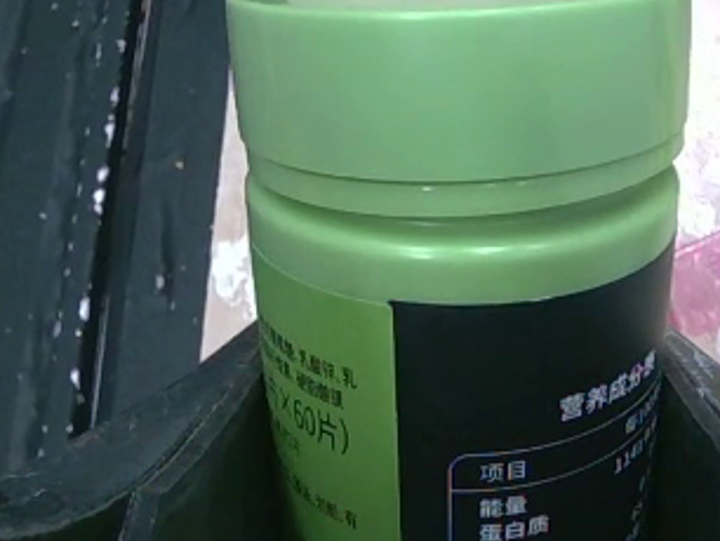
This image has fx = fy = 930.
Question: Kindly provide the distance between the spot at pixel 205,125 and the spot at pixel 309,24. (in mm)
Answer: 281

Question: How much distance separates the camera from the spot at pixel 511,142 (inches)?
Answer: 3.2

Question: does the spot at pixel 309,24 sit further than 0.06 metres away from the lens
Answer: Yes

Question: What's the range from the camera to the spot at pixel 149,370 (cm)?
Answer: 33.6

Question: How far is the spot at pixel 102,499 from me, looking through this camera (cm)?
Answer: 7.8

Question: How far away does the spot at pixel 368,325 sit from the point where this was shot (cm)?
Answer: 9.0

